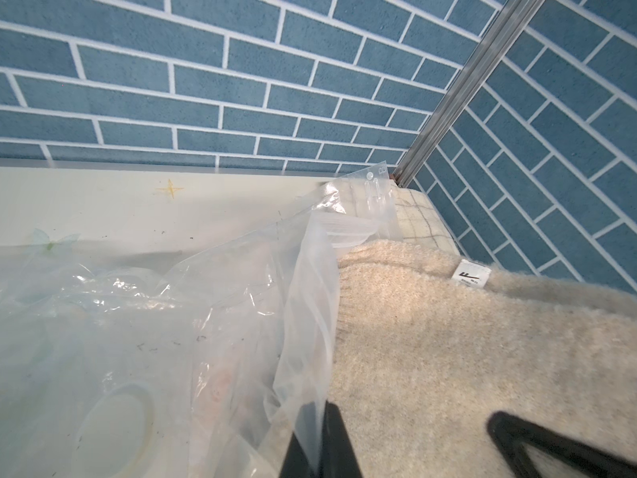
Could you estimate how far the surface at [394, 431] is from the camera? Answer in a sentence.
Answer: The surface at [394, 431] has a depth from the camera of 6.1 inches.
For the log: distance between the surface at [394, 431] and the surface at [190, 224]? Answer in a sentence.
Answer: The surface at [190, 224] lies at a distance from the surface at [394, 431] of about 12.7 inches.
Estimate how far from the lens the surface at [86, 82] is. Answer in a sentence.
Answer: Looking through the camera, the surface at [86, 82] is about 12.1 inches away.
I'd like the distance from the camera to the surface at [590, 38]. Answer in a sentence.
Answer: The distance from the camera to the surface at [590, 38] comes out to 14.2 inches.
From the camera's point of view, is the surface at [190, 224] or the surface at [356, 143] farther away? Answer in a sentence.
Answer: Between the surface at [356, 143] and the surface at [190, 224], the one lying at greater depth is the surface at [356, 143].
